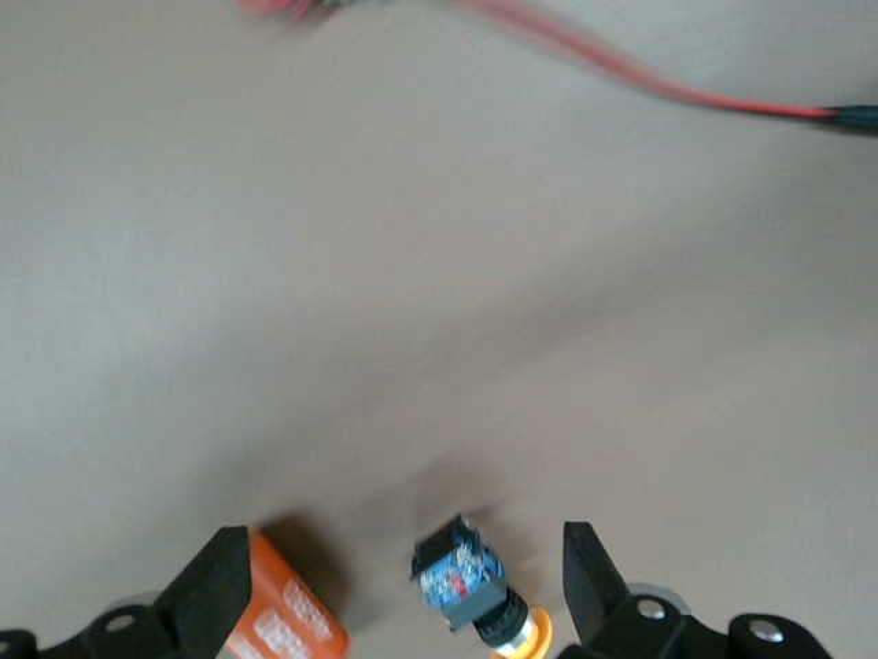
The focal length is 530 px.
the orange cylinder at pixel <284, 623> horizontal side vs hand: left
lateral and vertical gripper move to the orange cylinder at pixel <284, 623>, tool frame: 6.7 centimeters left / 8.6 centimeters down
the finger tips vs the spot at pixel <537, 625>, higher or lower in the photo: higher
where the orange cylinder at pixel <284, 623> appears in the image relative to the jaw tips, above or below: below
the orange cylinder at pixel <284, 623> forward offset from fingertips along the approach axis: 8.5 centimeters
